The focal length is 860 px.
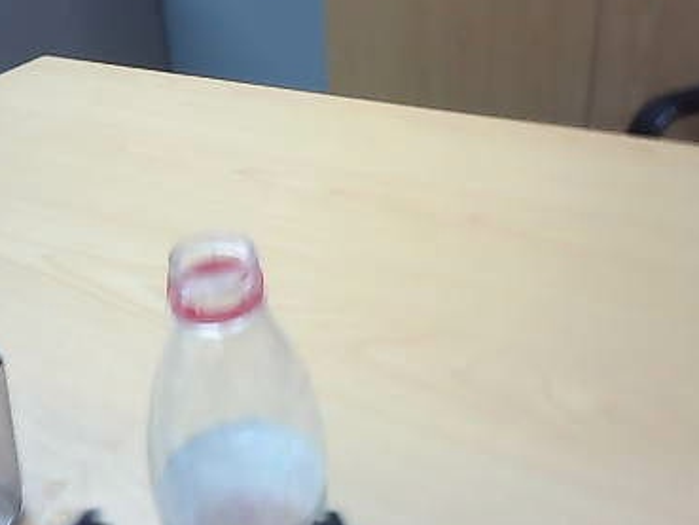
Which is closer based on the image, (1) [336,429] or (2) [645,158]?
(1) [336,429]

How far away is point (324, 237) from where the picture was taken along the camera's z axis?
741 mm

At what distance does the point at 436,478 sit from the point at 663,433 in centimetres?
14.0

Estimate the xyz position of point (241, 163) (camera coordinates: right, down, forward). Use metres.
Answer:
(-0.111, -0.101, 0.874)

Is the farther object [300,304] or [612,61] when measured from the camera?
[612,61]

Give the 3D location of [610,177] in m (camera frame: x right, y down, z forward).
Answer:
(0.242, -0.080, 0.817)

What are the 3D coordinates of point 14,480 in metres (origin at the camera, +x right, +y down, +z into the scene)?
(-0.179, 0.116, 0.458)

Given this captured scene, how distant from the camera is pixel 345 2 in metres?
1.713

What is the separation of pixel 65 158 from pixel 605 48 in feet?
3.329

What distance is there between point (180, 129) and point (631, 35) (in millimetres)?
898

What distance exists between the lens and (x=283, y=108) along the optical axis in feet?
3.285

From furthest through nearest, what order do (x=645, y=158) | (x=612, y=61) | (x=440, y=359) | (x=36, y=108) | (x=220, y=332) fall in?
(x=612, y=61) > (x=36, y=108) > (x=645, y=158) > (x=440, y=359) > (x=220, y=332)

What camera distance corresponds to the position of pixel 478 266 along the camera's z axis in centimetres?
69.3

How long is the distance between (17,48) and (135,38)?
1.512ft

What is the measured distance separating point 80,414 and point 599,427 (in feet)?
1.061

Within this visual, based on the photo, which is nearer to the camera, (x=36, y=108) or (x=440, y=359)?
(x=440, y=359)

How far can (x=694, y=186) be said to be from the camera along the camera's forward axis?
795 mm

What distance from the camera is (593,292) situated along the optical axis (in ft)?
2.156

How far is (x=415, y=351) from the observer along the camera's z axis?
602mm

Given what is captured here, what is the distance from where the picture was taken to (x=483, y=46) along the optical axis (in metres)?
1.625

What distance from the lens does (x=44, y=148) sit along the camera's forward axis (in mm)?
931

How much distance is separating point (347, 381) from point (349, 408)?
0.085ft

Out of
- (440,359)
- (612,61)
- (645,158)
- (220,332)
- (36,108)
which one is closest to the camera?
(220,332)
